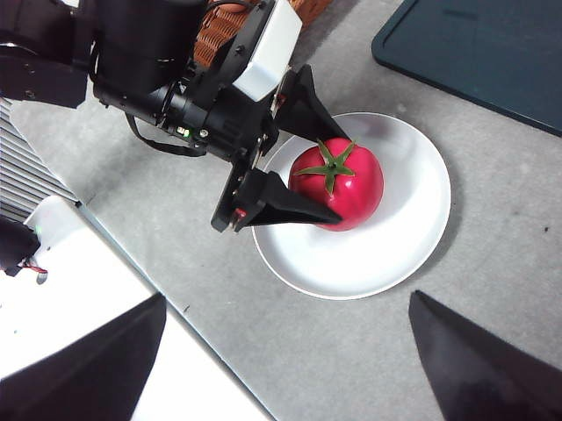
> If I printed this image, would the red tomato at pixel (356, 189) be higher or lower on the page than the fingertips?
Higher.
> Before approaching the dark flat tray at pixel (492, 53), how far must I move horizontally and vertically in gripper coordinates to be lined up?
Right: 192 mm / up: 74 mm.
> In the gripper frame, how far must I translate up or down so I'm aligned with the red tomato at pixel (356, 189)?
Down: 24 mm.
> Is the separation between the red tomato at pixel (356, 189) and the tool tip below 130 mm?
Nope.
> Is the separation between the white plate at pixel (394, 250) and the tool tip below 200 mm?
Nope.
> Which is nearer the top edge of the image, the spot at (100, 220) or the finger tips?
The spot at (100, 220).
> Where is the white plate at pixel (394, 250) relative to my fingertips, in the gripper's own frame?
Right: 92 mm / down: 85 mm / forward: 202 mm.
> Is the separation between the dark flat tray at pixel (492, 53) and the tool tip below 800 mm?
Yep.
